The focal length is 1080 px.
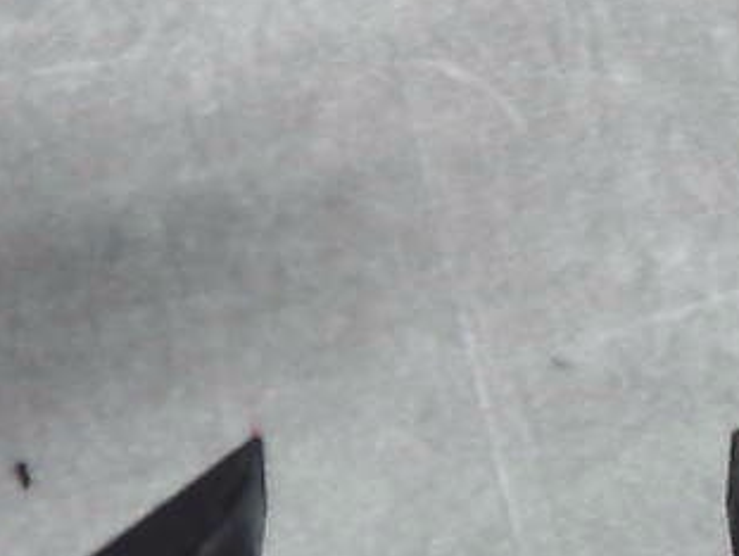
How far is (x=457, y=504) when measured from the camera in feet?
0.788

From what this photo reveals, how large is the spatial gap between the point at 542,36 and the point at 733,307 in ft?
0.269

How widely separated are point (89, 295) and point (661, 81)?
0.470ft

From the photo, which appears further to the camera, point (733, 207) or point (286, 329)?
point (733, 207)

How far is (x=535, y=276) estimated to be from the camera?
0.250 meters

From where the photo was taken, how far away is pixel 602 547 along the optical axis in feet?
0.809

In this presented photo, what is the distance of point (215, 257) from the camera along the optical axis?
234 mm

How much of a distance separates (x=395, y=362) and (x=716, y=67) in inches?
4.44

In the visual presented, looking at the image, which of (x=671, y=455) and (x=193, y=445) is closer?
(x=193, y=445)

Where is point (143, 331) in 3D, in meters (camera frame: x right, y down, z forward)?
(-0.046, 0.011, 0.229)

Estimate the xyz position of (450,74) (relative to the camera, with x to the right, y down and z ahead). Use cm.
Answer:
(1.9, -4.8, 25.0)

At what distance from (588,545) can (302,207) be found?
0.100 m

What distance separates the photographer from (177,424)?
229 mm

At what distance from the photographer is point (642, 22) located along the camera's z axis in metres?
0.262

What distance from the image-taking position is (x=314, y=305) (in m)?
0.237

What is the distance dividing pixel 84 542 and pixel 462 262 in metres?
0.096

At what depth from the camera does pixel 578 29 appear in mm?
258

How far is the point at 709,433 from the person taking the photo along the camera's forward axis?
0.255 meters

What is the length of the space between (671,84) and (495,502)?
0.111 m

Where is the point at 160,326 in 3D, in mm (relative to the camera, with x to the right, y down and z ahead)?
(-42, 10, 230)

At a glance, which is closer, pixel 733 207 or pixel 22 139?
pixel 22 139
